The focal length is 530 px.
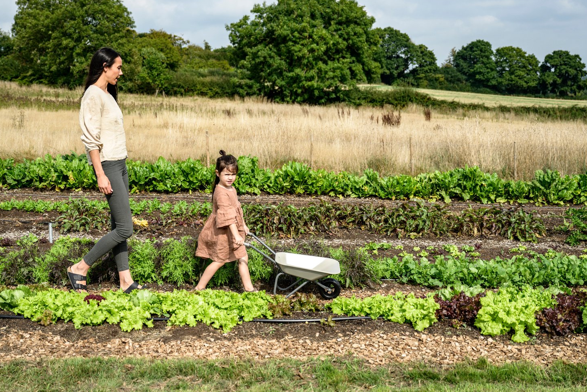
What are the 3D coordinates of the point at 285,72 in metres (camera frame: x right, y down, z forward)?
(-0.47, -7.25, 30.82)

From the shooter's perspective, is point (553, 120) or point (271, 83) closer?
point (553, 120)

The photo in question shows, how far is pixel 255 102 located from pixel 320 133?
51.0 ft

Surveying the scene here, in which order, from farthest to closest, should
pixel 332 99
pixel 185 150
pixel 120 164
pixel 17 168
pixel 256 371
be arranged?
1. pixel 332 99
2. pixel 185 150
3. pixel 17 168
4. pixel 120 164
5. pixel 256 371

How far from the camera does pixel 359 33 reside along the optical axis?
106 ft

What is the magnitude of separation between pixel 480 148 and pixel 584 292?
7104 mm

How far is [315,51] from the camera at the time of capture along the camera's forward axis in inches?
1191

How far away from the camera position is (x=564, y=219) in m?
7.23

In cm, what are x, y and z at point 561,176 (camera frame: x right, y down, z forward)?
(531, -38, 1061)

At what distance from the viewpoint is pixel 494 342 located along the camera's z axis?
3.97 metres

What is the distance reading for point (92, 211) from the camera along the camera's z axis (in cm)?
671

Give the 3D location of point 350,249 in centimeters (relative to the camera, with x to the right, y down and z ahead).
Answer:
(57, 53, 526)

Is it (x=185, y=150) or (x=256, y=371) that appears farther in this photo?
(x=185, y=150)

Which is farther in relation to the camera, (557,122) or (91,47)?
(91,47)

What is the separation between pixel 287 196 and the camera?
8.94 metres

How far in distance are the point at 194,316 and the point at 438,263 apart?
246 cm

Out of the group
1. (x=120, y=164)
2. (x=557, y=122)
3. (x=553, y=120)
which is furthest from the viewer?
(x=553, y=120)

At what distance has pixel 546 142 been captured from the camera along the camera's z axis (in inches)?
439

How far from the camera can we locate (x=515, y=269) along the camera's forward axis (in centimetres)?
503

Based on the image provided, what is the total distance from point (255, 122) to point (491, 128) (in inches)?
283

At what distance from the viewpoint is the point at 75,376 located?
3202 mm

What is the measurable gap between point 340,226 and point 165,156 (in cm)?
595

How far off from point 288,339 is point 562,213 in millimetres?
5729
